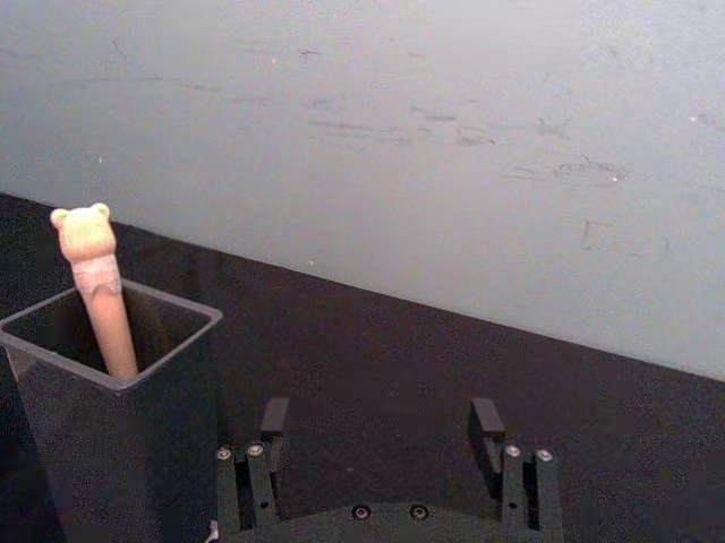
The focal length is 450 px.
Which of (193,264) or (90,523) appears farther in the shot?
(193,264)

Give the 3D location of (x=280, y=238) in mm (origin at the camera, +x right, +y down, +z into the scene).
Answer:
(-88, -37, 492)

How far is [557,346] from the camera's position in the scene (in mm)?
402

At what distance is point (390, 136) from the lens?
406 mm

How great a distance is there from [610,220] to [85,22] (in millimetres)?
555

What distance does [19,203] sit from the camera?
585mm

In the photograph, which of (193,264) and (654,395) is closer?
(654,395)

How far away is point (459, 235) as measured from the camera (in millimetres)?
421

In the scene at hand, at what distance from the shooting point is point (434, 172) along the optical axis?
40.6 cm

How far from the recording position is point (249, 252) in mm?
514

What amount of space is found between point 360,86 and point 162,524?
357mm

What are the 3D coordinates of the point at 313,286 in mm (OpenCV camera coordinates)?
(-48, 15, 459)

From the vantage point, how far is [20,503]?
0.762 ft

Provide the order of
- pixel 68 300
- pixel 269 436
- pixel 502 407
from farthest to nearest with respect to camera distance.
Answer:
pixel 502 407 > pixel 68 300 > pixel 269 436

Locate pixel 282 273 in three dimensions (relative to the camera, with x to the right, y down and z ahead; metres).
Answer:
(-0.083, 0.002, 0.478)

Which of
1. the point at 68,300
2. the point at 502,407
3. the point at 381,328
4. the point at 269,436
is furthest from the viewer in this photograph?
the point at 381,328

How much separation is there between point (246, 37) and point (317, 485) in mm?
389

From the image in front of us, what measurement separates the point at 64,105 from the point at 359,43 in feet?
1.24

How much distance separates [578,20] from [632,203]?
0.15 metres

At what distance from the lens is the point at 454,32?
355mm

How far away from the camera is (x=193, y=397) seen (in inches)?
6.63

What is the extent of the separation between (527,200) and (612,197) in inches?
2.59
